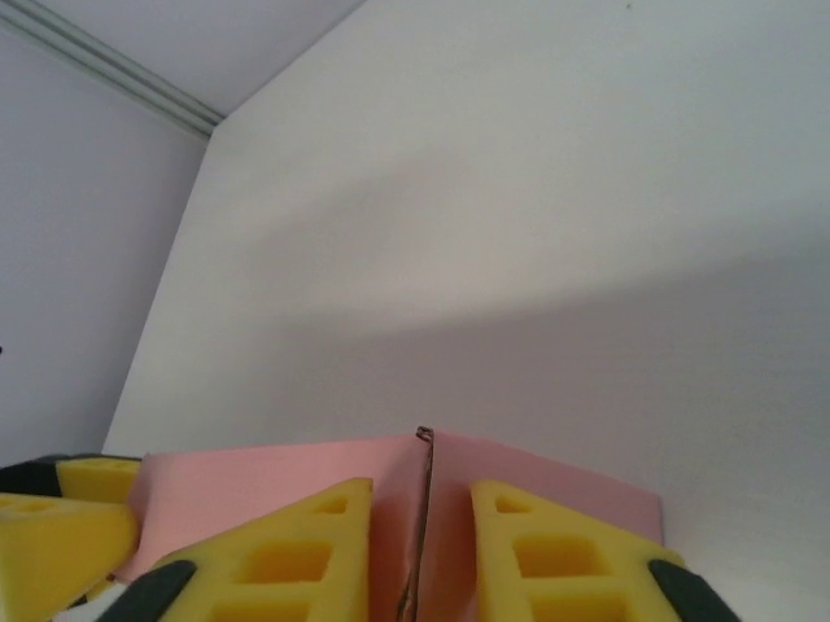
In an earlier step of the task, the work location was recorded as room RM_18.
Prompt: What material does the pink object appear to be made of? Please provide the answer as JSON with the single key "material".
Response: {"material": "cardboard"}

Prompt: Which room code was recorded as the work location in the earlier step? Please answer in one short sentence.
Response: The recorded room code was RM_18.

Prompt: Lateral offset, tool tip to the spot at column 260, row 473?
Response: Left by 0.040m

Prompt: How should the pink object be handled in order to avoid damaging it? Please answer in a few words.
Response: Grip gently, without crushing it.

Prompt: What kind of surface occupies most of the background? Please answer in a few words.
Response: A plain, whitish flat surface.

